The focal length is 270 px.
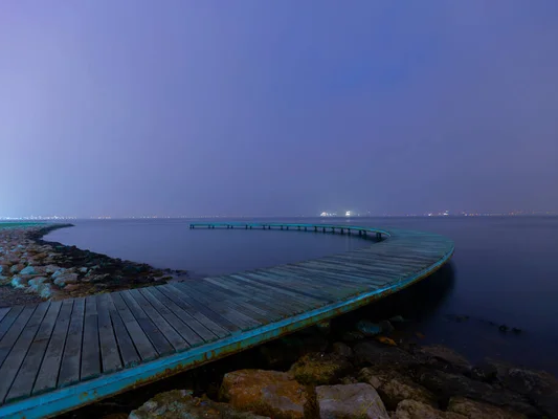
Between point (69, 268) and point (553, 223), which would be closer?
point (69, 268)

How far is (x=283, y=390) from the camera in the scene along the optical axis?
11.3ft

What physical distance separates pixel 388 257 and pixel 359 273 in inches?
124

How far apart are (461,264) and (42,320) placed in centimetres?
1708

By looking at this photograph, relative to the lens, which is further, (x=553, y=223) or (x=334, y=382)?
(x=553, y=223)

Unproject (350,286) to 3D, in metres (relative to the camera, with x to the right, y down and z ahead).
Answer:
(1.56, 1.71, 6.01)

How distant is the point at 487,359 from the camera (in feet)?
16.8

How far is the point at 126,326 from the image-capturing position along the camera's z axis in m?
3.92

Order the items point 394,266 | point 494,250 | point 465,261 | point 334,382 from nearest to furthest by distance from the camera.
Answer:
1. point 334,382
2. point 394,266
3. point 465,261
4. point 494,250

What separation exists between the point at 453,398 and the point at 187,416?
3.38 meters

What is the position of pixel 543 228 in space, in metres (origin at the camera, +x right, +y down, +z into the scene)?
(40.08, 3.03, 41.94)

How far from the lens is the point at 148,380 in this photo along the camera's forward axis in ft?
9.90

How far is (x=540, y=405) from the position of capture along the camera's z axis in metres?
3.80

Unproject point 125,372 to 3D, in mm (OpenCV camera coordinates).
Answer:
(-1657, 1755, 2883)

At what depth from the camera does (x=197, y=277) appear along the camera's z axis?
12587 millimetres

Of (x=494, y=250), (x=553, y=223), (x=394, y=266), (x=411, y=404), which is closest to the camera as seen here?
(x=411, y=404)

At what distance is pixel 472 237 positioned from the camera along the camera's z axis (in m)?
29.3

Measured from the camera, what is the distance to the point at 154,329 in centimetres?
382

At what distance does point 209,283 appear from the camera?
6299mm

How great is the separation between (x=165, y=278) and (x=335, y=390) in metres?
9.57

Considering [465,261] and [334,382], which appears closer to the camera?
[334,382]

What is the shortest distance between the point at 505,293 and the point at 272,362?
9.54m

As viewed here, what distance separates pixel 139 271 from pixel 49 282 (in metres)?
3.80
